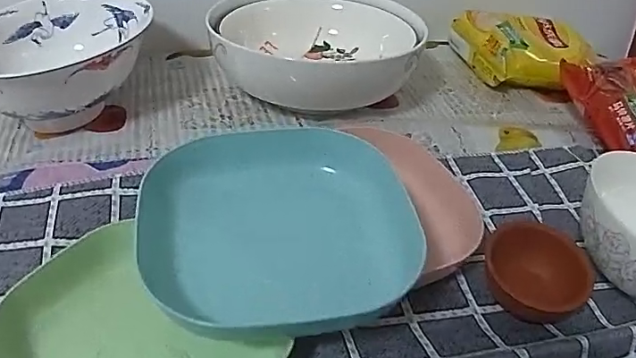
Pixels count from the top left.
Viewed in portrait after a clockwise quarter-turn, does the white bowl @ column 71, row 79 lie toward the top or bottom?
top
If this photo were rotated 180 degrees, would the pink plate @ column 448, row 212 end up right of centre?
no
